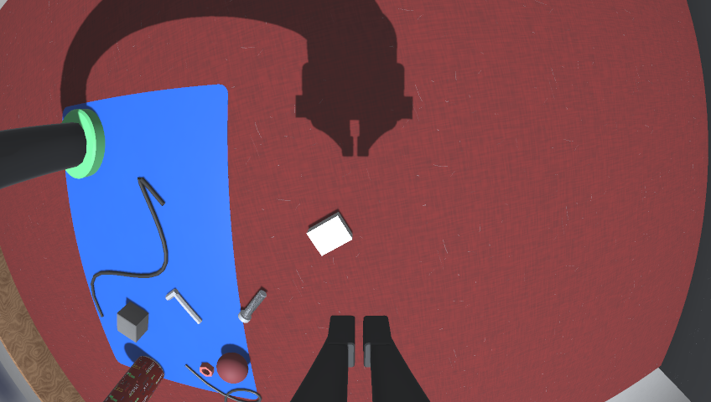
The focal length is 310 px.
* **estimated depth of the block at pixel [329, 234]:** 298 millimeters
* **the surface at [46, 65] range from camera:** 258 millimeters
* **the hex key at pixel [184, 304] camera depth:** 331 millimeters
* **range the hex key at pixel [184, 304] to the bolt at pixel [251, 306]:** 99 millimeters
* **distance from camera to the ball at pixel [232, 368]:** 320 millimeters
